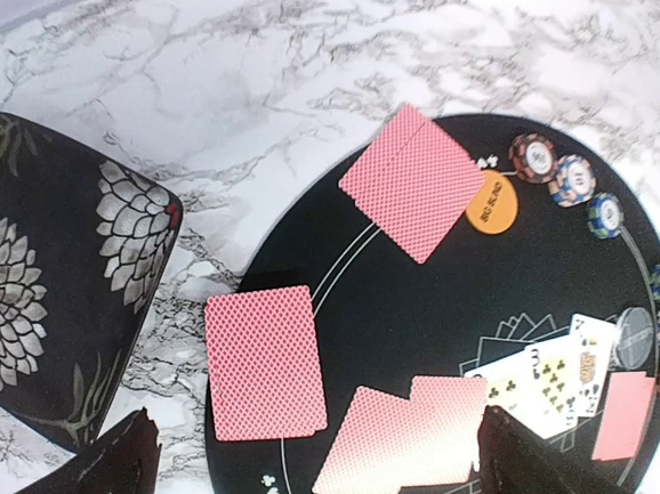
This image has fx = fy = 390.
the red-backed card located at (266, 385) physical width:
3 inches
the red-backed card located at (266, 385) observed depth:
9 inches
